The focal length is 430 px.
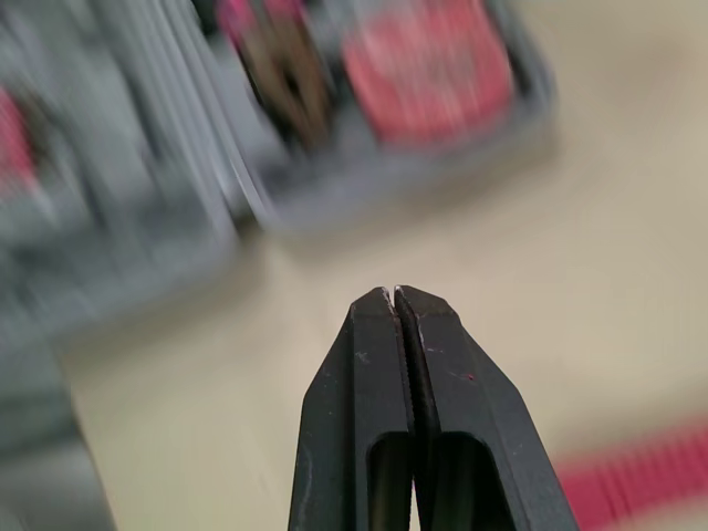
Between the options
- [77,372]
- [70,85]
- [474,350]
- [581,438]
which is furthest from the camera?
[70,85]

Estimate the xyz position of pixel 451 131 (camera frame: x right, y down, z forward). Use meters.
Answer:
(0.035, -0.047, 0.155)

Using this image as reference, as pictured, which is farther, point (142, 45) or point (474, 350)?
point (142, 45)

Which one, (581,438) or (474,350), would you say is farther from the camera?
(581,438)

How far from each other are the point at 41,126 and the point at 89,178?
0.04 meters

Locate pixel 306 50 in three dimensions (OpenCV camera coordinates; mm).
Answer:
(-18, -87, 178)

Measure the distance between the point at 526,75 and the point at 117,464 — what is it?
0.20 metres

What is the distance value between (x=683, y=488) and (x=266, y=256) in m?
0.16

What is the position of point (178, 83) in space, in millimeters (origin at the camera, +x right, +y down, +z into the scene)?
(-69, -72, 174)

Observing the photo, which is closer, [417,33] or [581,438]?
[581,438]

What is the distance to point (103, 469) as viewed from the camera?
0.16 metres

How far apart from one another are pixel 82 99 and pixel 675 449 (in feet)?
0.85

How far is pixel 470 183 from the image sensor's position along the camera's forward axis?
0.541 feet

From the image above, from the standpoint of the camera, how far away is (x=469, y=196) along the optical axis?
6.46 inches

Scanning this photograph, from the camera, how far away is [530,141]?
166 millimetres

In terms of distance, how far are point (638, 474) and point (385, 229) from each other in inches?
4.49

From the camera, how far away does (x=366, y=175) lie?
164mm

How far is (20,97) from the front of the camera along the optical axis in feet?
0.62

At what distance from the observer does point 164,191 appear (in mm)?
171

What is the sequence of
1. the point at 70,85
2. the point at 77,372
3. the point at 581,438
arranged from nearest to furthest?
the point at 581,438
the point at 77,372
the point at 70,85

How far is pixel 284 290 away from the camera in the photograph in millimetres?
163

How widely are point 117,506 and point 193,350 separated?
6.0cm

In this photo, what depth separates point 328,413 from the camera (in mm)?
62
